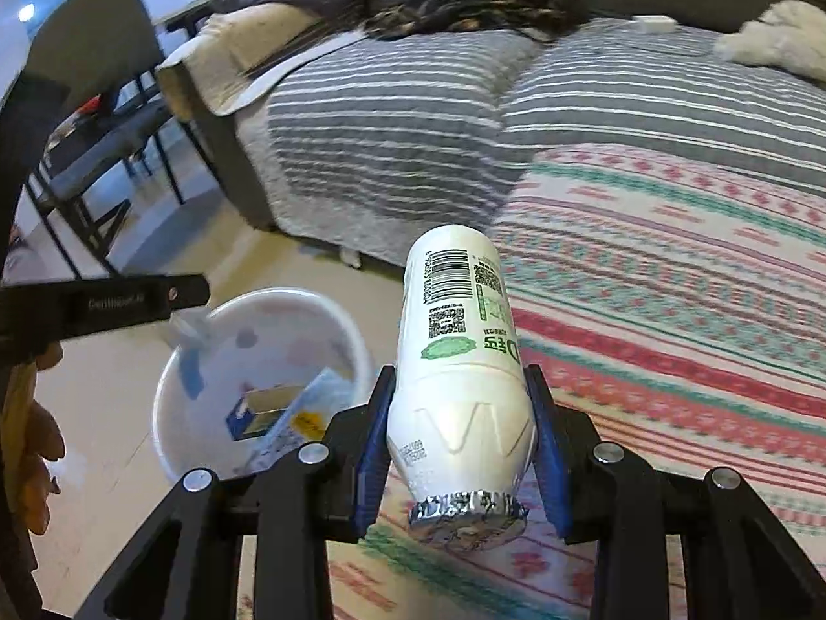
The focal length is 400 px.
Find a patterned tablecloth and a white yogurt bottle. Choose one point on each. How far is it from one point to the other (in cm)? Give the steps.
Patterned tablecloth: at (729, 338), depth ≈ 20.2 cm
White yogurt bottle: at (457, 345), depth ≈ 10.1 cm
Gap in the image plane ≈ 16.5 cm
Depth gap = 20.2 - 10.1 = 10.1 cm
Distance = √(gap in the image plane² + depth gap²) = √(16.5² + 10.1²) = 19.3 cm
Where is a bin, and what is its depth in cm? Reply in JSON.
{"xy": [185, 403], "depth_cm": 26.8}
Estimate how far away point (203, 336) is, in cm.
28.9
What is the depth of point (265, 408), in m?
0.319
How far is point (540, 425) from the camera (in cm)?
9.2
